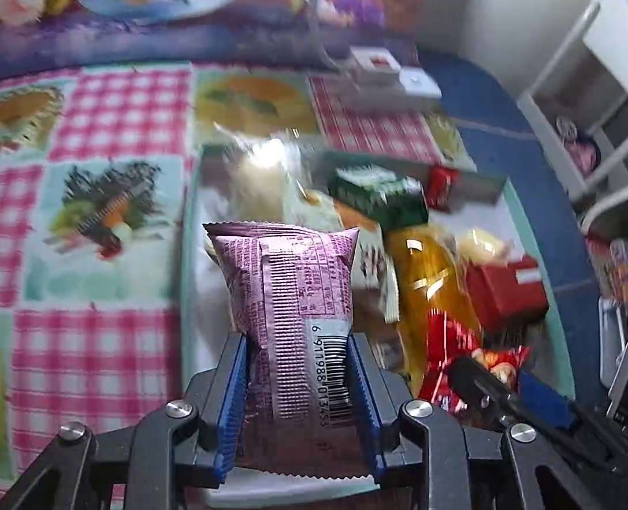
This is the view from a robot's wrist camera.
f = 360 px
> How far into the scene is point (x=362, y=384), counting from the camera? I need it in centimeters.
roughly 8.3 cm
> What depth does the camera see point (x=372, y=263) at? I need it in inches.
roughly 8.1 in
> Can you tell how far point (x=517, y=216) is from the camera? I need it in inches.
roughly 12.1 in
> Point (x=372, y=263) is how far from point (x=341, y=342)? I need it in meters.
roughly 0.110 m
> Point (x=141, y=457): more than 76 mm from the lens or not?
no
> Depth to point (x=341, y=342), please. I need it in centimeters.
roughly 10.0 cm
